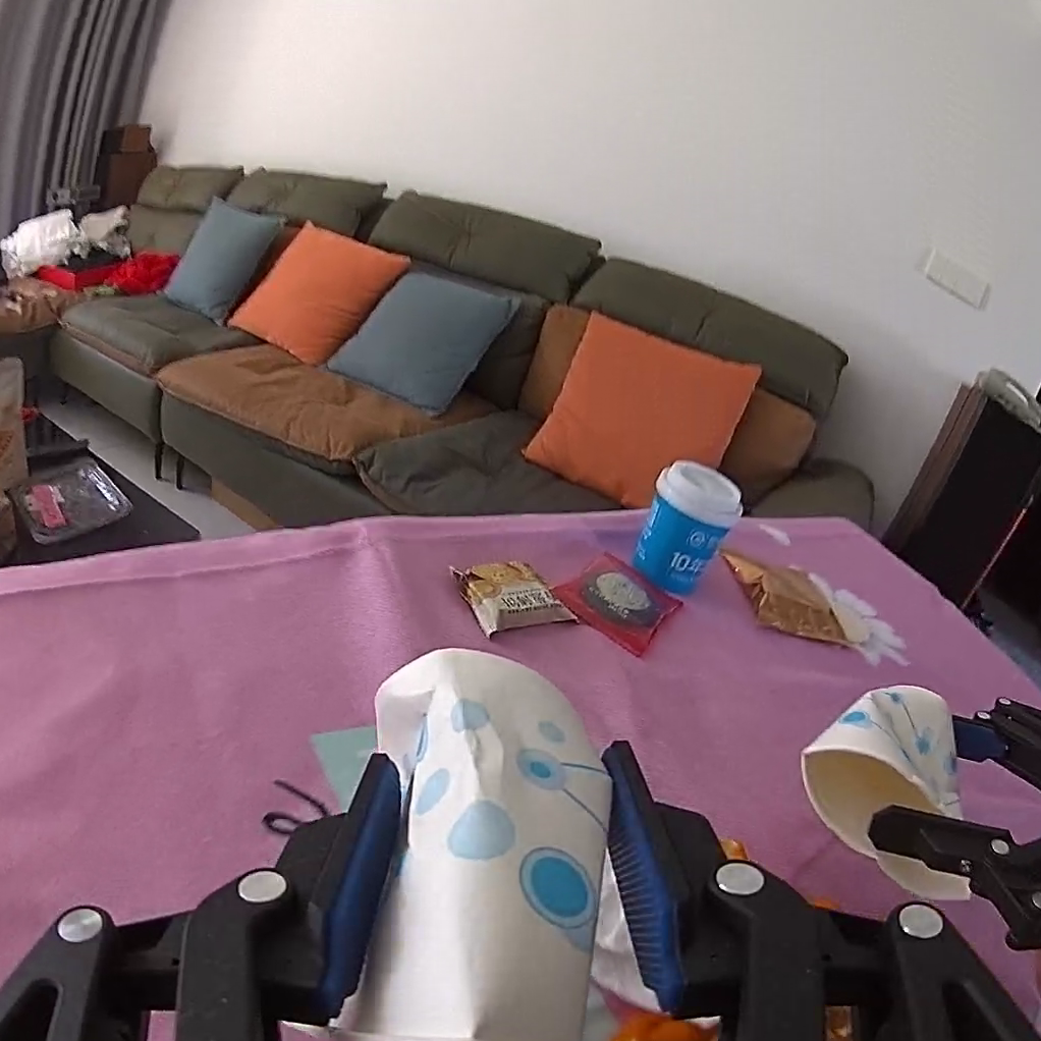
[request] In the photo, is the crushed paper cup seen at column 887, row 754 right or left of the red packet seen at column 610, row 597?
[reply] right
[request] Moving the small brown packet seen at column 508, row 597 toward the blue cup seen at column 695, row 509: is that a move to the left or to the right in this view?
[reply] right
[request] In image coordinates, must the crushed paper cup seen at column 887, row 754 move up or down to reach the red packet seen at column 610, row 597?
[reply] up
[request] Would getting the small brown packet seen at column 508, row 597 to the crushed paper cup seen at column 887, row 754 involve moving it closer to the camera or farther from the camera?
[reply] closer
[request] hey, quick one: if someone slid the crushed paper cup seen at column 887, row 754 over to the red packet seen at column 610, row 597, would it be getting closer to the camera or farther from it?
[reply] farther
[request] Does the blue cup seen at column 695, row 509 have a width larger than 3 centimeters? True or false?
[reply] true
